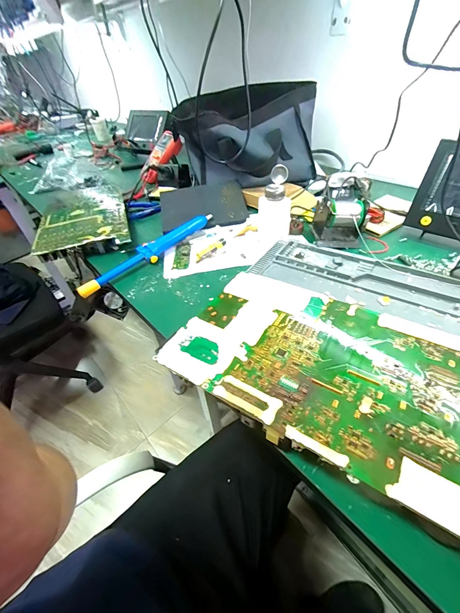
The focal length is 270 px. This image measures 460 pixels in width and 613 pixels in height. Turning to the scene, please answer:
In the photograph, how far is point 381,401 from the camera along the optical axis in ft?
0.871

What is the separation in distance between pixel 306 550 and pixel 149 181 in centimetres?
123.0

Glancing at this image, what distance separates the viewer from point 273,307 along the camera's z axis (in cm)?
37.8

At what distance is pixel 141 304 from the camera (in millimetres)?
475

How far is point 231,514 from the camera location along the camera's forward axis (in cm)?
41.8

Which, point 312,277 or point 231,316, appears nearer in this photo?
point 231,316

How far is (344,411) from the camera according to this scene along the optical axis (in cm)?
26.1

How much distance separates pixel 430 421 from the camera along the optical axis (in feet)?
0.815

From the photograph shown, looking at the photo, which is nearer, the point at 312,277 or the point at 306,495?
the point at 312,277

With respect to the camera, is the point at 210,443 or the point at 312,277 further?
the point at 210,443

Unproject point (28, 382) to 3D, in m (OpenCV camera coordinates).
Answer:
(-0.982, 0.373, 1.325)

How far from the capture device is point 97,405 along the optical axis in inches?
48.45

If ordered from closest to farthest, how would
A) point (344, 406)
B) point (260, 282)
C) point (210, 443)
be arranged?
point (344, 406) → point (260, 282) → point (210, 443)

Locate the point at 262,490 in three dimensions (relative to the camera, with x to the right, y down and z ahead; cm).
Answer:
(5.4, 30.5, 44.9)

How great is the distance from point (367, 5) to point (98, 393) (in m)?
1.564

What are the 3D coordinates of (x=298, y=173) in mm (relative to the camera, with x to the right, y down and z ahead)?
(189, -367, 751)

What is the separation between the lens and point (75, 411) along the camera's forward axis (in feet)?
4.034

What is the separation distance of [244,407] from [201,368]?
6.8cm

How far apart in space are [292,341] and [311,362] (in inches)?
1.39

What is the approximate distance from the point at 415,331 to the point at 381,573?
2.585ft

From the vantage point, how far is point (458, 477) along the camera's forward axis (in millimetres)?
214

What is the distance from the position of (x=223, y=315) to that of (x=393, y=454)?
0.234 metres

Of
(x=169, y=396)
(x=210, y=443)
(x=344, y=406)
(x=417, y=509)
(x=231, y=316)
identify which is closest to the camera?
(x=417, y=509)
